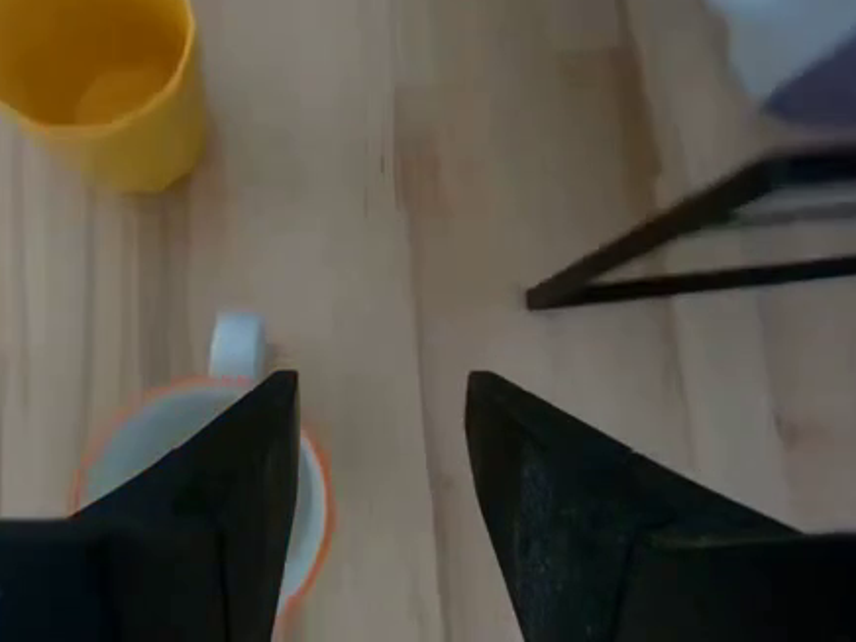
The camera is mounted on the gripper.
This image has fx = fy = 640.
### In end-effector terms, how much left/right and up/down until the tool tip points at the yellow-patterned mug at [71, 46] (cm)? Digits only. Use signs: + is left and up.
[13.7, 6.5]

### Is it a move to the right to line the TCP up with the orange-rimmed mug at [185, 405]? Answer yes or no.
No

### Along the gripper's pointing direction, how far is the fingertip plane from the orange-rimmed mug at [185, 405] (cm)? Digits only.
9.3

